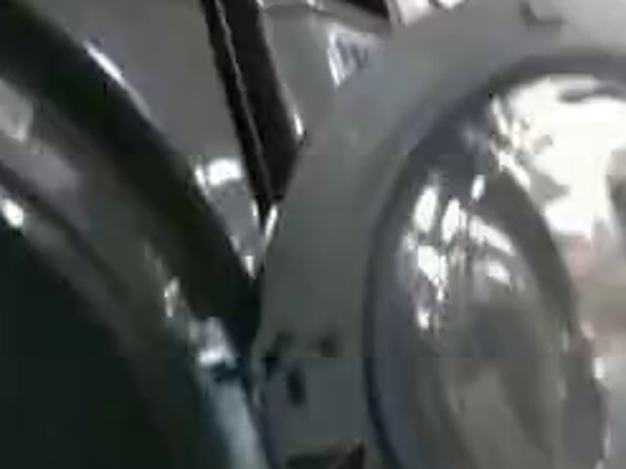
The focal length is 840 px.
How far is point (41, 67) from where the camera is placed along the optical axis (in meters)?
0.450

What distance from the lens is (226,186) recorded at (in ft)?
1.765

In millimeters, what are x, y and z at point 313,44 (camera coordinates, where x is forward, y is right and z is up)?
(738, 3, 162)

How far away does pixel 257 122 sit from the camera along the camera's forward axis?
0.696m

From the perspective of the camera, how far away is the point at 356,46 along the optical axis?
796mm

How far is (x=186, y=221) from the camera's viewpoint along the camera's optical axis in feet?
1.624

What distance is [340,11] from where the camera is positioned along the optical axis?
798 millimetres

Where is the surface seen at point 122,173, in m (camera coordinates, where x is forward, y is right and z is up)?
(0.477, -0.097, 0.032)

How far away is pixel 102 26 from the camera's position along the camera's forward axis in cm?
51.3

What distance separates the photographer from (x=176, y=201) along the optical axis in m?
0.491

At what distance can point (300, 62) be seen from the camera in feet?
2.359

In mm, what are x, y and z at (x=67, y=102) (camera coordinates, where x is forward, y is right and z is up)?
(462, -121, 66)
